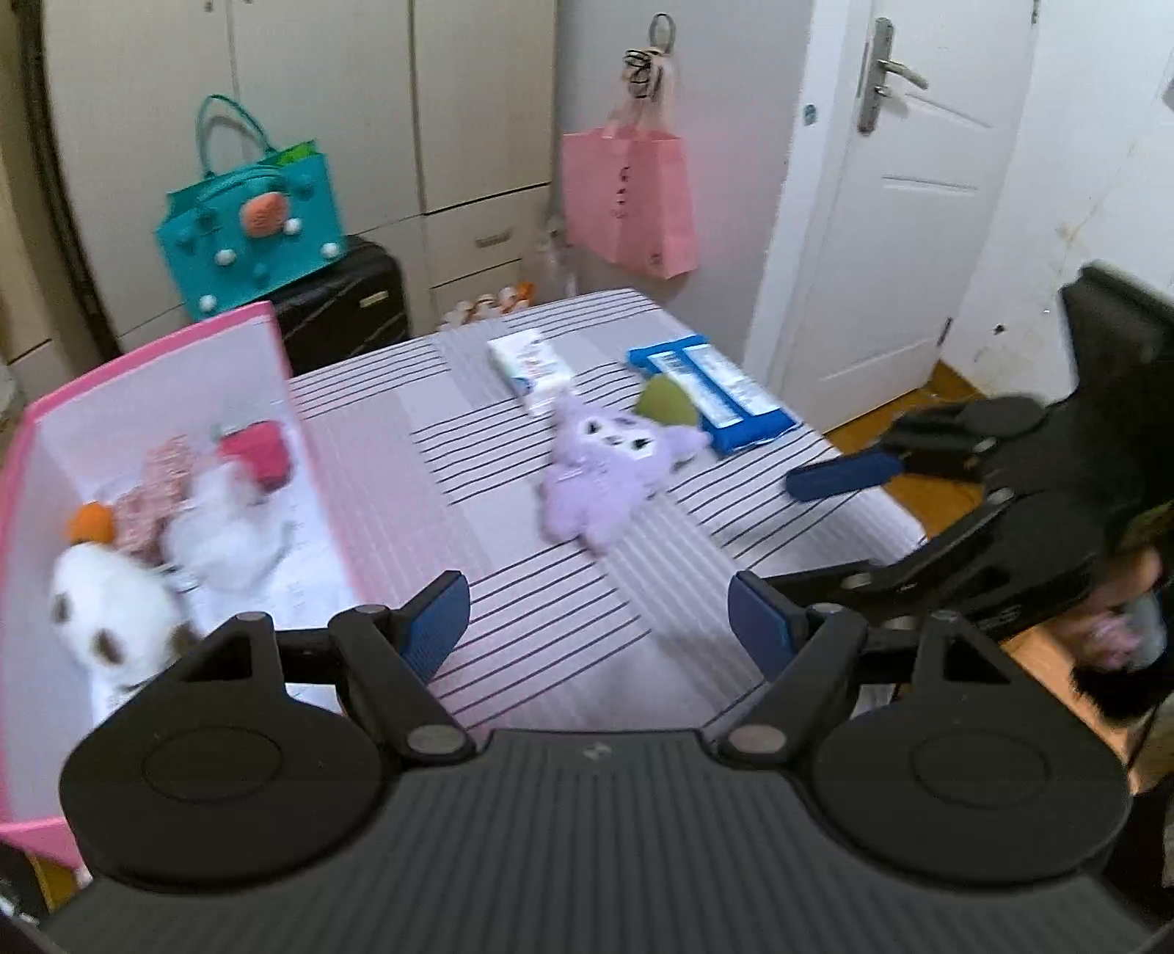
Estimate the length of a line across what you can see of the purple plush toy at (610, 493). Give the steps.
Real size: about 9.0 cm
Opposite edges: (594, 552), (633, 414)
Size in the image = sqrt((633 - 594)^2 + (552 - 414)^2) = 143 px
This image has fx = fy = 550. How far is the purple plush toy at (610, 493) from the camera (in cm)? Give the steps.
Distance = focal length * real size / size in the image = 550 * 9.0 / 143 = 34.6 cm
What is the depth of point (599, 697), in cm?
25.4
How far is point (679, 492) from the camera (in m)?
0.358
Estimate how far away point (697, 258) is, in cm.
97.3
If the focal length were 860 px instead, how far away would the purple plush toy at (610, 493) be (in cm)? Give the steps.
Distance = focal length * real size / size in the image = 860 * 9.0 / 143 = 54.1 cm
